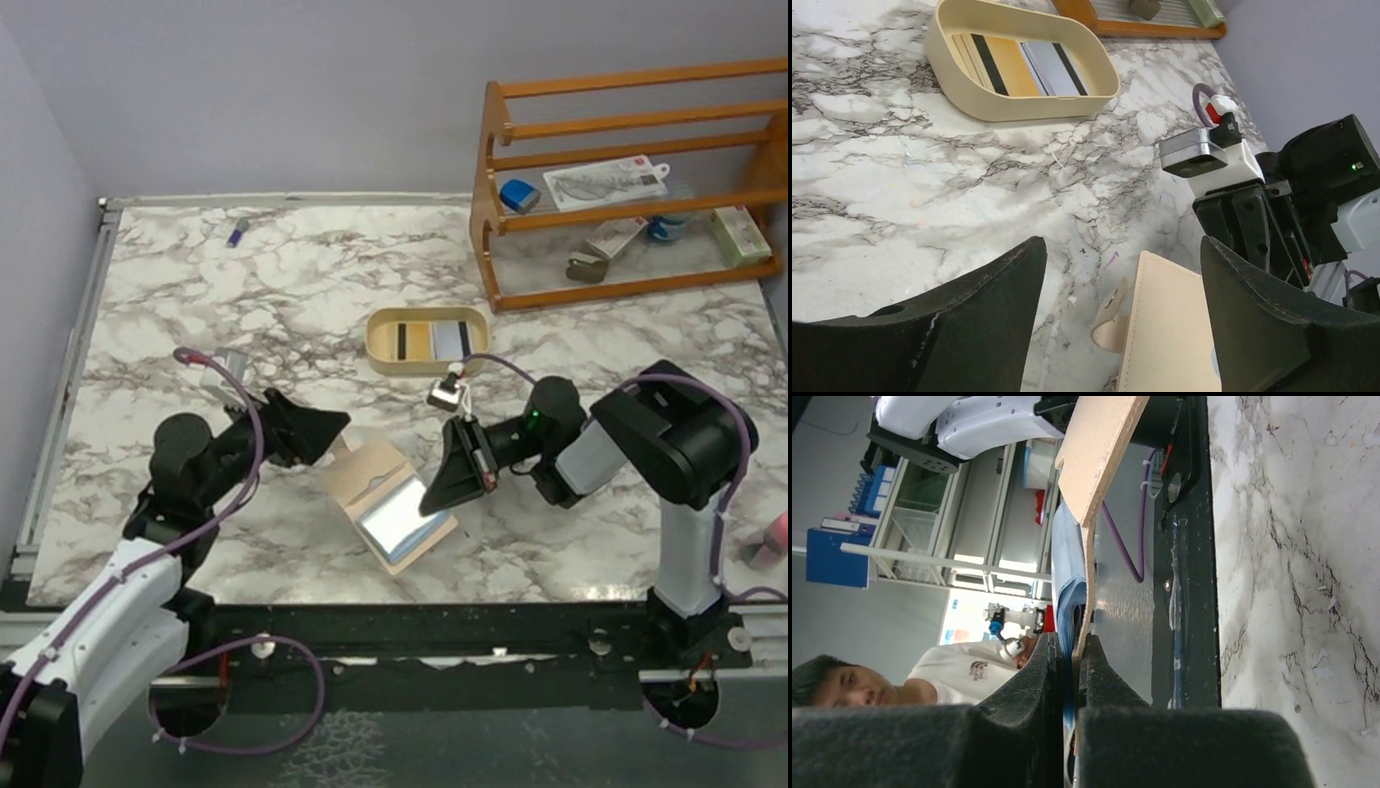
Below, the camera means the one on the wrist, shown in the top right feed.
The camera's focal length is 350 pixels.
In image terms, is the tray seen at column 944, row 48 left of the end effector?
Yep
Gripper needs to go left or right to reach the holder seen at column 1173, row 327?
Right
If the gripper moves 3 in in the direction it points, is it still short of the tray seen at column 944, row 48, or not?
Yep
